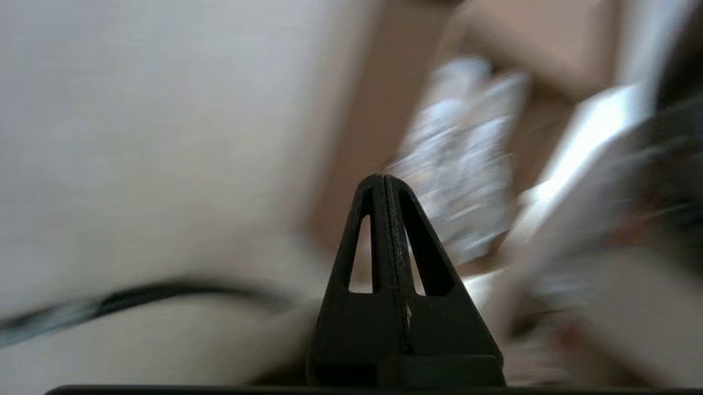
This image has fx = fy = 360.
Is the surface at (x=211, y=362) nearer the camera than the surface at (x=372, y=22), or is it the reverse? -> the surface at (x=372, y=22)
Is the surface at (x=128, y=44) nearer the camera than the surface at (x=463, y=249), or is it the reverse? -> the surface at (x=128, y=44)
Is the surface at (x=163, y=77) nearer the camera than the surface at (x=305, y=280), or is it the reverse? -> the surface at (x=163, y=77)
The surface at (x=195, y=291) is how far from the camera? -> roughly 436 millimeters
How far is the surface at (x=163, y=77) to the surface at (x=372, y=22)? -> roughly 236 millimeters
